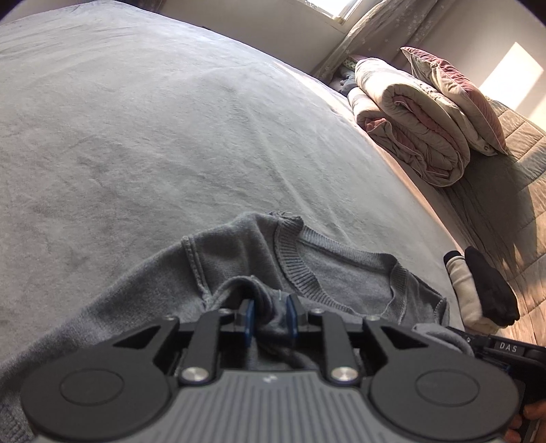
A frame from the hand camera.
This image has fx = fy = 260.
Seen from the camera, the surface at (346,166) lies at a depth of 17.5 inches.
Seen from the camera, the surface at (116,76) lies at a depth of 10.8 inches.
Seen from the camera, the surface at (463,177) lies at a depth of 33.9 inches.
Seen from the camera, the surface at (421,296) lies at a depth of 11.7 inches.
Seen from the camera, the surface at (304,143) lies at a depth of 16.4 inches.
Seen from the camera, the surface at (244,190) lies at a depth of 9.8 inches.
